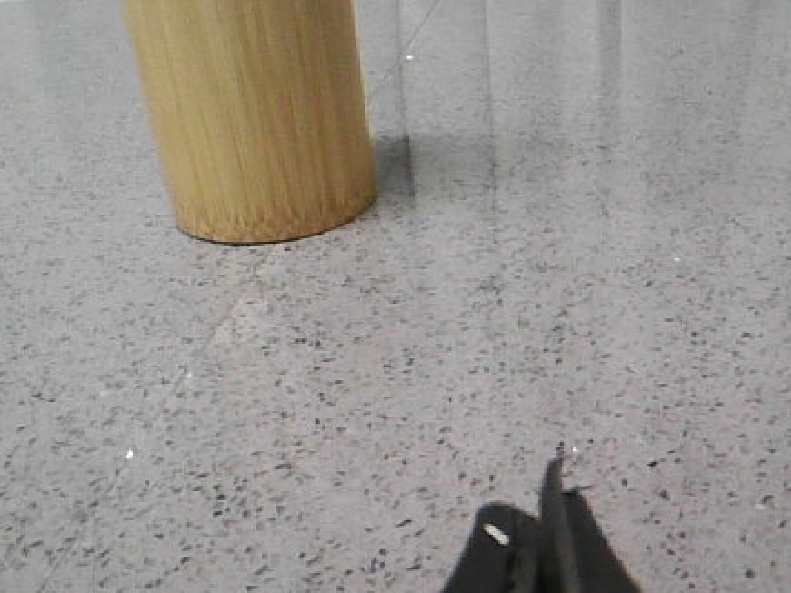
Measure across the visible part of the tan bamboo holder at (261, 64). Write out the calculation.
Real size ≈ 7.6 cm
Endpoints: (142, 82), (357, 50)
Size in the image = √((357 - 142)² + (82 - 50)²) = 217 px
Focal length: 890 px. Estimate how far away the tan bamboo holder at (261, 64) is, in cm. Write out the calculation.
Distance from the camera = focal length × real size / size in the image = 890 × 7.6 / 217 = 31.2 cm
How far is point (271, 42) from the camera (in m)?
0.304
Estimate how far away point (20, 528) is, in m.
0.213
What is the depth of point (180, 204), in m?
0.340
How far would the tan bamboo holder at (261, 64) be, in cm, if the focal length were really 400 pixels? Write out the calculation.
Distance from the camera = focal length × real size / size in the image = 400 × 7.6 / 217 = 14.0 cm
